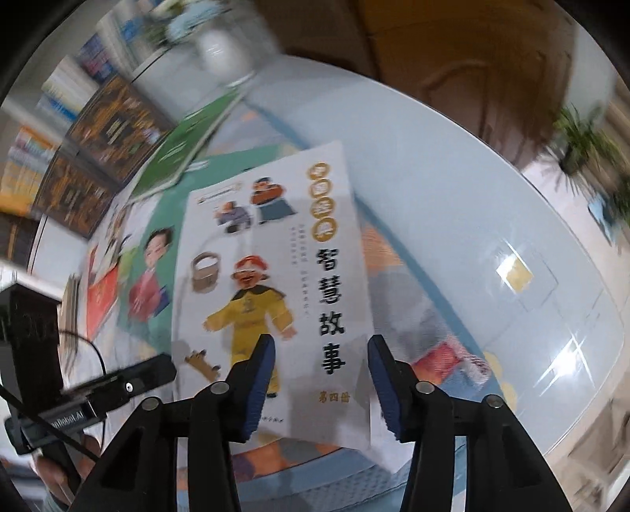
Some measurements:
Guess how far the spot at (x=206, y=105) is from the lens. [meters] 0.33 meters
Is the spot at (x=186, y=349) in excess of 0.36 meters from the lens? no
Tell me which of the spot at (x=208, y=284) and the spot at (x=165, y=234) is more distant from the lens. the spot at (x=165, y=234)
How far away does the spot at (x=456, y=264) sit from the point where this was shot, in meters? 0.14 meters
